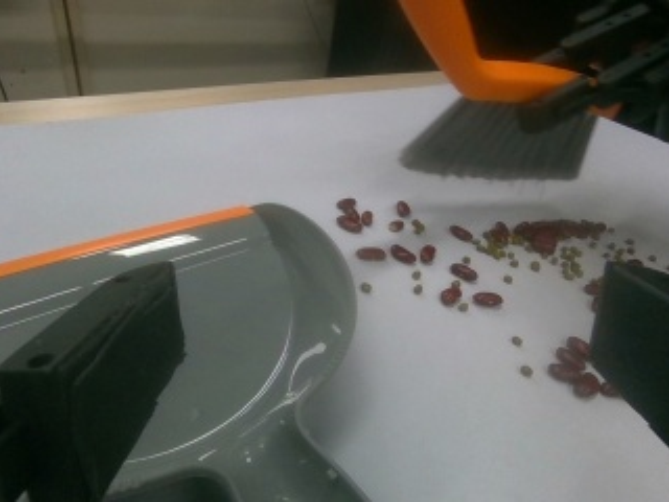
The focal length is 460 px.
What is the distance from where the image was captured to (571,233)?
1.048ft

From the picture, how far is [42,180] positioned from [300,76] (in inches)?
62.09

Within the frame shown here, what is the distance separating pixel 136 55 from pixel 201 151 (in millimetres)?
1254

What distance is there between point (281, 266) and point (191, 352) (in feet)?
0.23

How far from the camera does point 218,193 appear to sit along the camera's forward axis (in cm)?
28.9

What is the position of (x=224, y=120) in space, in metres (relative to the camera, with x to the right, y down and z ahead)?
(-0.092, -0.109, 0.380)

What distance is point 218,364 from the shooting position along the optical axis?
183mm

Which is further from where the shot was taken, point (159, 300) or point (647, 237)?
point (647, 237)

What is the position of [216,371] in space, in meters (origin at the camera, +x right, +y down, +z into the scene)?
(-0.047, 0.048, 0.181)

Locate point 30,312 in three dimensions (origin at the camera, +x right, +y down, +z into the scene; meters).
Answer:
(-0.125, 0.025, 0.186)

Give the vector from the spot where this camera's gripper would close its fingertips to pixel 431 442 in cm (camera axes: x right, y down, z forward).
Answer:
(2.6, 6.5, 5.9)

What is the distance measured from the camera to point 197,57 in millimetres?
1467

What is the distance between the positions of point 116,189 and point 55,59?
123.1 centimetres

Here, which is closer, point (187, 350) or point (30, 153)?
point (187, 350)

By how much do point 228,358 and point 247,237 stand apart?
8.1cm

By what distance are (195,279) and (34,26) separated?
4.274 ft

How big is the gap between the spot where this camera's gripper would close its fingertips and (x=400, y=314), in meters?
0.12

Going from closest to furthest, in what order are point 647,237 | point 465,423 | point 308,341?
point 465,423, point 308,341, point 647,237

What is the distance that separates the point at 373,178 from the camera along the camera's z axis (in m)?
0.34

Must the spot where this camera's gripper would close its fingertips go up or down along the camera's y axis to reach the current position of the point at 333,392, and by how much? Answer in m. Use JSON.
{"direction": "down", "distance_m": 0.050}

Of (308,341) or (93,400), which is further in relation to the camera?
(308,341)

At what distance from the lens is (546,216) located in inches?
13.21

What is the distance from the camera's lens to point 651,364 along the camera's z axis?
7.5 centimetres

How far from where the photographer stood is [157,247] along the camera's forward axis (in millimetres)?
231

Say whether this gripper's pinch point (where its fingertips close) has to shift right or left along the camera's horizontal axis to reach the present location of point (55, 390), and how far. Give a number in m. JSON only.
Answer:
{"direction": "left", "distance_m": 0.045}

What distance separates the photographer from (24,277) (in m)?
0.20

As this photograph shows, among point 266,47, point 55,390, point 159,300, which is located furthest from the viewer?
point 266,47
